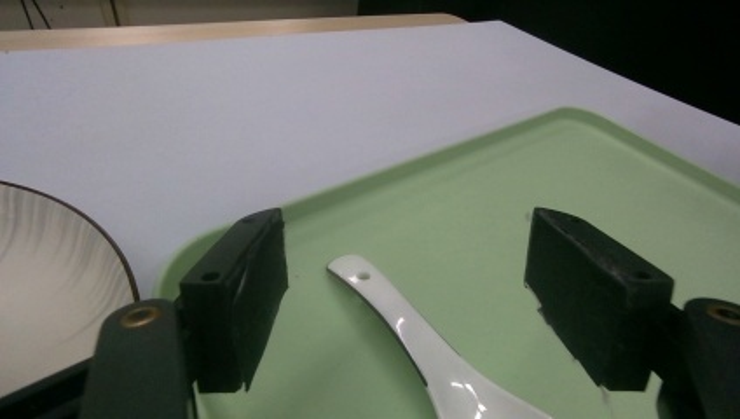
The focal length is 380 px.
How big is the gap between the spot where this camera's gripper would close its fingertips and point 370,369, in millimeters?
61

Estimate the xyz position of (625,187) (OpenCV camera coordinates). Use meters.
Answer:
(0.190, -0.017, 0.280)

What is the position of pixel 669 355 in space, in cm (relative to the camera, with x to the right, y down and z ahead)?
(5.0, 2.4, 6.3)

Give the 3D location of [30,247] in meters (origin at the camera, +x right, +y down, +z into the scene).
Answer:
(-0.125, 0.014, 0.138)

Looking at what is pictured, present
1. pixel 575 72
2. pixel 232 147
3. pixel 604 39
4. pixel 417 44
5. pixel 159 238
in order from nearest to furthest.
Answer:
pixel 159 238
pixel 232 147
pixel 417 44
pixel 575 72
pixel 604 39

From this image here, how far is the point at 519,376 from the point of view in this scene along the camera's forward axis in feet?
0.503

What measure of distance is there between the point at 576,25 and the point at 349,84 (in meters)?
1.007

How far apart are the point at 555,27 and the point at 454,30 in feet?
2.528

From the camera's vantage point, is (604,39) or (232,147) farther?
(604,39)

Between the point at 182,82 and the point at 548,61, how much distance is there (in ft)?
1.409

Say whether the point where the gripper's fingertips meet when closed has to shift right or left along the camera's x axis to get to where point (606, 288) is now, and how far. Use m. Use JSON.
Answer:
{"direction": "right", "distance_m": 0.035}

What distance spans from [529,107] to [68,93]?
366 mm

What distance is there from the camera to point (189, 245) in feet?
0.516

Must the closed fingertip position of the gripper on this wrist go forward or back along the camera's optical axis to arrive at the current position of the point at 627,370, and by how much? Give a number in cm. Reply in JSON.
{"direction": "back", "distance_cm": 4.4}

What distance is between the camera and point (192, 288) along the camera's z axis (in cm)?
6.7

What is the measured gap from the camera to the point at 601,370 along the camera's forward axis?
7.2 centimetres

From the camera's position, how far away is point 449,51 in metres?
0.435

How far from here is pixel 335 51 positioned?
1.216 ft

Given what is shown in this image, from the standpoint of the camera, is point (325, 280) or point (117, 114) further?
point (117, 114)

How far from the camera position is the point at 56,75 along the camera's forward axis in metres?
0.250

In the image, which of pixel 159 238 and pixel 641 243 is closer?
pixel 159 238

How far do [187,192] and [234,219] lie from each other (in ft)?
0.101

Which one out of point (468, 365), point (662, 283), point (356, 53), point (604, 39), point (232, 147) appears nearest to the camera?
point (662, 283)

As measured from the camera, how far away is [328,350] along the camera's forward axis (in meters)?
0.146

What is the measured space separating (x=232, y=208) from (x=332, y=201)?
0.051m

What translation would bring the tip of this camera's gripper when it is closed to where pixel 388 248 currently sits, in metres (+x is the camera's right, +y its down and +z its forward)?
(-0.001, 0.012, 0.076)

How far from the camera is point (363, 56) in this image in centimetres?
37.5
